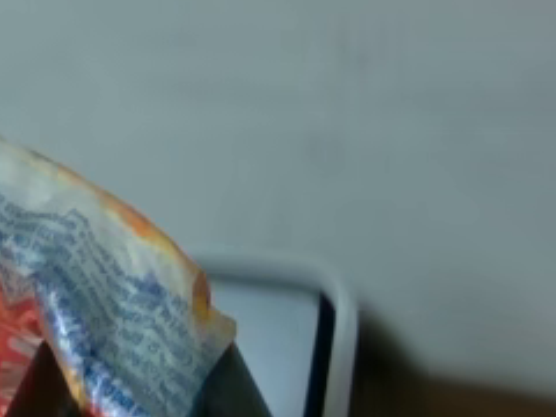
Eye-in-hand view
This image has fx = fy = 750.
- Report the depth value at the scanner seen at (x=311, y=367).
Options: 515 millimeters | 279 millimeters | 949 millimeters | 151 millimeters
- 279 millimeters
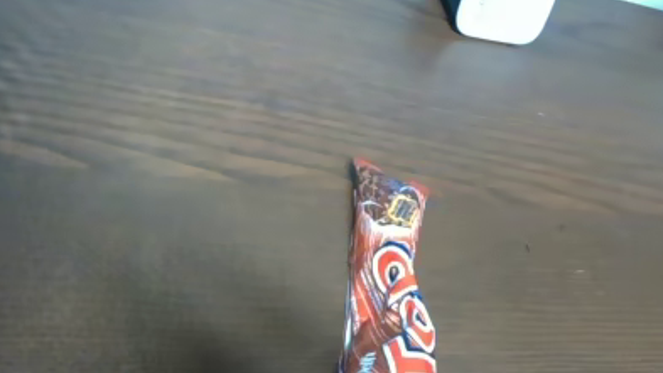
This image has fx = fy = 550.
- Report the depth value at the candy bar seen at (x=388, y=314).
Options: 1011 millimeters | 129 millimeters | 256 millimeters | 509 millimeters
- 256 millimeters
